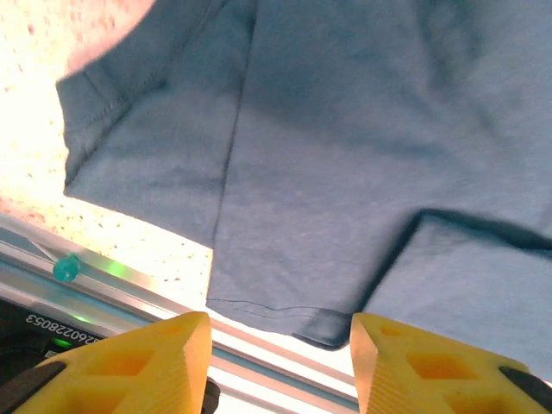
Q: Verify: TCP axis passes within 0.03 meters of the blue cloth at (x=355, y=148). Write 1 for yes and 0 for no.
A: 0
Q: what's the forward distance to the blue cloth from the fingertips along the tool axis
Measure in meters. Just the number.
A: 0.091
